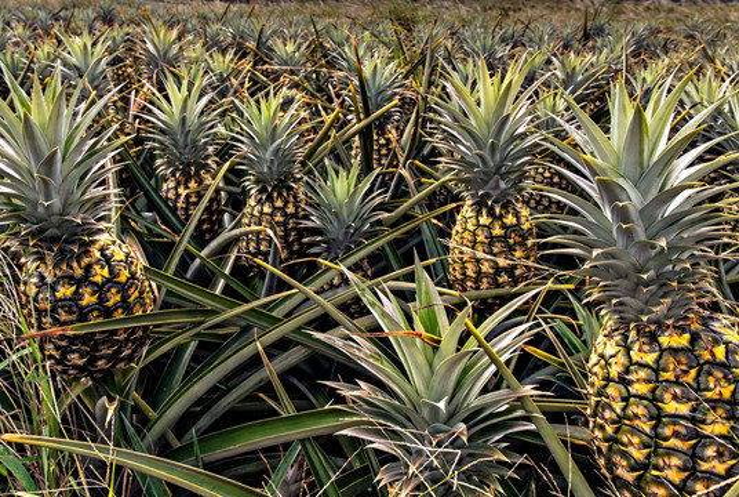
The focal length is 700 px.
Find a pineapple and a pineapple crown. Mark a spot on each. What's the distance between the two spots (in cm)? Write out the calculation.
Pineapple: pixel (488, 177), depth: about 96.7 cm
Pineapple crown: pixel (488, 131), depth: about 93.4 cm
Offset across the image: about 5.8 cm
Depth offset = 96.7 - 93.4 = 3.3 cm
Straight-line distance = sqrt(offset across the image^2 + depth offset^2) = sqrt(5.8^2 + 3.3^2) = 6.7 cm
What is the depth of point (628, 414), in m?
0.672
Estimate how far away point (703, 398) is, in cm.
65.3
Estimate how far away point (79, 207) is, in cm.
80.1
